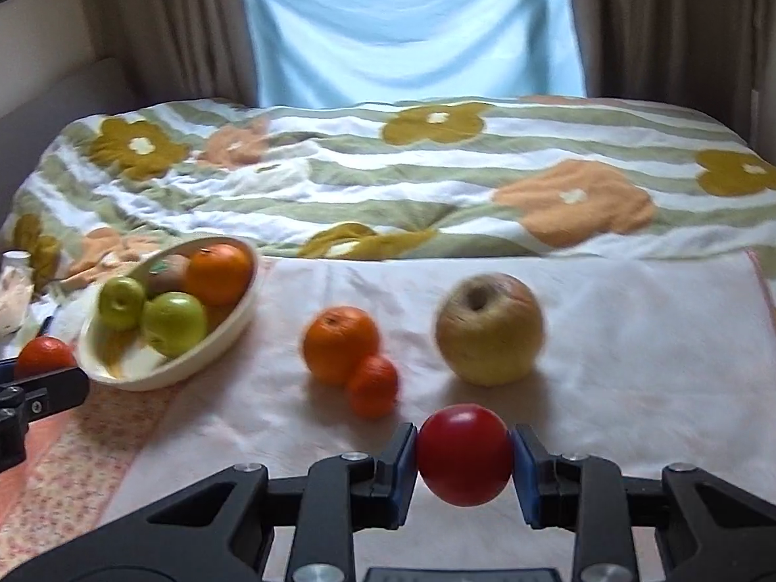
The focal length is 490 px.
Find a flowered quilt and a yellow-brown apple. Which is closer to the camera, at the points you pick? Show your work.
Flowered quilt: at (540, 173), depth ≈ 92.4 cm
Yellow-brown apple: at (488, 322), depth ≈ 29.3 cm
Depths: 29.3 < 92.4
Answer: yellow-brown apple
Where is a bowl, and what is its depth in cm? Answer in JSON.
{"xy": [112, 358], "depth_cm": 37.2}
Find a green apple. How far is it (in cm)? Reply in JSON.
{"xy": [175, 319], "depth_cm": 34.1}
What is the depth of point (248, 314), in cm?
37.7
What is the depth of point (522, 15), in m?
1.34
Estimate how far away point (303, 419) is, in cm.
31.9
